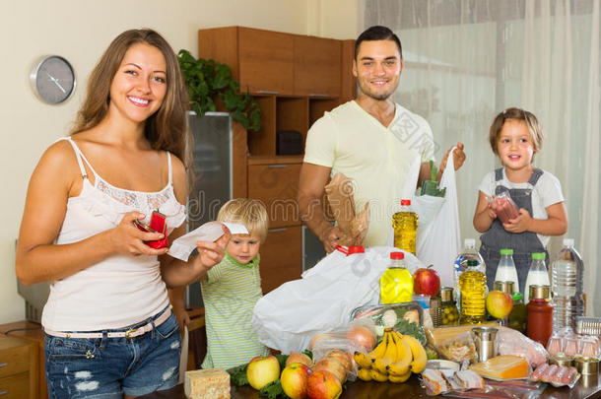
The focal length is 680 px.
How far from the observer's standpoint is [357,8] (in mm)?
5363

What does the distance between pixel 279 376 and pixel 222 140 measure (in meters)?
2.95

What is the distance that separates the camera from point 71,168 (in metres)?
1.55

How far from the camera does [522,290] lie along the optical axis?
2.58 m

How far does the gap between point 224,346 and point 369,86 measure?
43.2 inches

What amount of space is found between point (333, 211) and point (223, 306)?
1.54 feet

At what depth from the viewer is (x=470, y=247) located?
2.12 meters

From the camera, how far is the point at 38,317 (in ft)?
11.6

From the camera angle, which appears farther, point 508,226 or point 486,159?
point 486,159

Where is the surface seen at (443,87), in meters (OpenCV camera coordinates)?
(1.03, -0.81, 4.90)

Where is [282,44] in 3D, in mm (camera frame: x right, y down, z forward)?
(-127, -1074, 4719)

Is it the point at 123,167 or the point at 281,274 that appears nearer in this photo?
the point at 123,167

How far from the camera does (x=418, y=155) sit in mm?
2529

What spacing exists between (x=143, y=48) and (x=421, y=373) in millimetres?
1047

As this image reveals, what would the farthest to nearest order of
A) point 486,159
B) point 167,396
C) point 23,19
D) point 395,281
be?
1. point 486,159
2. point 23,19
3. point 395,281
4. point 167,396

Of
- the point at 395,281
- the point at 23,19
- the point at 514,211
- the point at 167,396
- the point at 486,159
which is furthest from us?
the point at 486,159

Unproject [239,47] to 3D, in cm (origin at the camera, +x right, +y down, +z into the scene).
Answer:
(-39, -99, 443)

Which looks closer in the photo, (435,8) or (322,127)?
(322,127)

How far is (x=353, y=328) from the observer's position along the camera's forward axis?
5.70 feet

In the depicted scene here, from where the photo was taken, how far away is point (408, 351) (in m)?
1.64

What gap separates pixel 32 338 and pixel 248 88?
208cm

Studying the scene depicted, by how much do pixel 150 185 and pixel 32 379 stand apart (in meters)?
2.00

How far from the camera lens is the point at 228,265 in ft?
7.09
